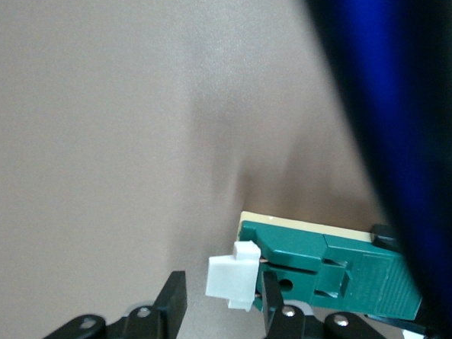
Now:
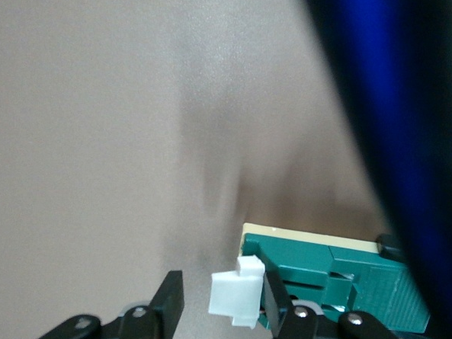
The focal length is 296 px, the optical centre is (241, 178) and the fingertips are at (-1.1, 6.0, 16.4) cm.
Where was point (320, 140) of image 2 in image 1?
[317, 131]
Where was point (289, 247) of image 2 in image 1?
[285, 234]
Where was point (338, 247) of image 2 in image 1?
[333, 235]
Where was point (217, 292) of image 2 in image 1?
[214, 275]
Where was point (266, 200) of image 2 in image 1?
[263, 189]
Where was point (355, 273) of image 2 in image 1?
[348, 261]
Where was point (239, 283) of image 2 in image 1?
[236, 267]
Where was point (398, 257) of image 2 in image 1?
[390, 246]
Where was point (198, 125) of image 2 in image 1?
[199, 115]
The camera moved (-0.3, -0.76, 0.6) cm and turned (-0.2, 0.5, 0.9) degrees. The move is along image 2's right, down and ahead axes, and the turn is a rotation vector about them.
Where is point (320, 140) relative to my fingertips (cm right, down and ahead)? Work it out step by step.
In image 1: (317, 131)
Lens distortion: small
With the camera's turn undone = (317, 131) rotated by (0.2, -0.5, -0.9) degrees = (314, 129)
Disparity in y = 129 - 140 = -11 px
Pixels from centre = 129 - 178 = -49 px
Depth = (focal length * move down - pixels from centre * move ahead) / disparity = (296 * (-0.76) - (-49) * 0.6) / (-11) = (-224.96 - (-29.4)) / (-11) = -195.56 / (-11) = 17.8 cm
Right of the camera = (x - centre x) * depth / focal length = (320 - 241) * 17.8 / 296 = 4.8 cm
Down from the camera = (y - centre y) * depth / focal length = (140 - 178) * 17.8 / 296 = -2.3 cm
From the fingertips = (right, down, depth) - fingertips = (4.8, -2.3, 17.8) - (-1.1, 6.0, 16.4) = (5.9, -8.3, 1.4) cm
Between the fingers? no
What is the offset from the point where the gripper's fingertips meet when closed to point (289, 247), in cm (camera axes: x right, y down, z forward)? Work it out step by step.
In image 1: (285, 234)
Lens distortion: small
With the camera's turn undone = (285, 234) rotated by (0.2, -0.5, -0.9) degrees = (283, 232)
Disparity in y = 232 - 247 = -15 px
Pixels from centre = 232 - 178 = 54 px
Depth = (focal length * move down - pixels from centre * move ahead) / disparity = (296 * (-0.76) - 54 * 0.6) / (-15) = (-224.96 - 32.4) / (-15) = -257.36 / (-15) = 17.2 cm
Right of the camera = (x - centre x) * depth / focal length = (289 - 241) * 17.2 / 296 = 2.8 cm
Down from the camera = (y - centre y) * depth / focal length = (247 - 178) * 17.2 / 296 = 4.0 cm
From the fingertips = (right, down, depth) - fingertips = (2.8, 4.0, 17.2) - (-1.1, 6.0, 16.4) = (3.9, -2.0, 0.8) cm
Between the fingers? no
